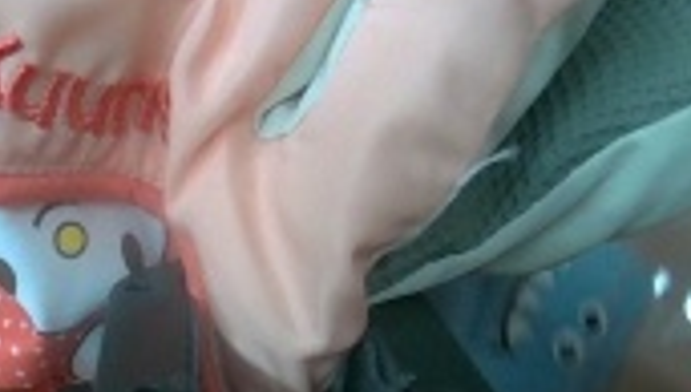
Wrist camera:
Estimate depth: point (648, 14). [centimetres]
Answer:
9.4cm
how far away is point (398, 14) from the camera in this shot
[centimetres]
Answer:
8.2cm
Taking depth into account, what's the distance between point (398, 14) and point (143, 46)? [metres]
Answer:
0.026m
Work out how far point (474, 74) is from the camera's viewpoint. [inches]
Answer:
3.2in
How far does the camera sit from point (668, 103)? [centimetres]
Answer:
8.9cm
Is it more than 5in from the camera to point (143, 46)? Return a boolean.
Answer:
false
